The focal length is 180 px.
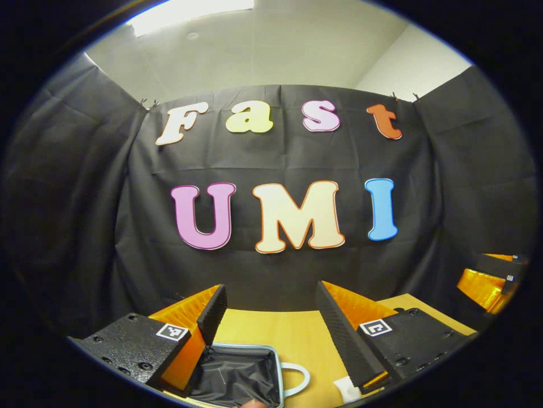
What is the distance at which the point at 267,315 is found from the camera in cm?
61.1

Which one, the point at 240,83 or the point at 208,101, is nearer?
the point at 208,101

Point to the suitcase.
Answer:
(238,373)

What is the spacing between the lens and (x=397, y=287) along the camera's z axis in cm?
62.0

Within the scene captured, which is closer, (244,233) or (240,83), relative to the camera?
(244,233)

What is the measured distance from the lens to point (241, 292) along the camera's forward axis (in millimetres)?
667

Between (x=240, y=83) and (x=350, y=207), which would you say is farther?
(x=240, y=83)

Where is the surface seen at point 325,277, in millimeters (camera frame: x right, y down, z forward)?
(215, 327, 639)

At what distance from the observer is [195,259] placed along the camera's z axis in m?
0.69

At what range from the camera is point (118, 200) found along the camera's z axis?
0.70 meters

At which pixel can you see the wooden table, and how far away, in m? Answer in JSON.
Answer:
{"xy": [297, 334], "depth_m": 0.465}

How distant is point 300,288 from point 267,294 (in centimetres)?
13.7

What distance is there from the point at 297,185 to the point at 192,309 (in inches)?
25.20

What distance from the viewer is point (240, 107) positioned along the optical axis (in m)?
0.76

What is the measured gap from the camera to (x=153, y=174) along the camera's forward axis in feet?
2.44

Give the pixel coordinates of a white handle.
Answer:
[300,378]

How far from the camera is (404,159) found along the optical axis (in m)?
0.70

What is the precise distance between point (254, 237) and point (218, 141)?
48.8 centimetres

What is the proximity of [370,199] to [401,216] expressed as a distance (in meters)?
0.20
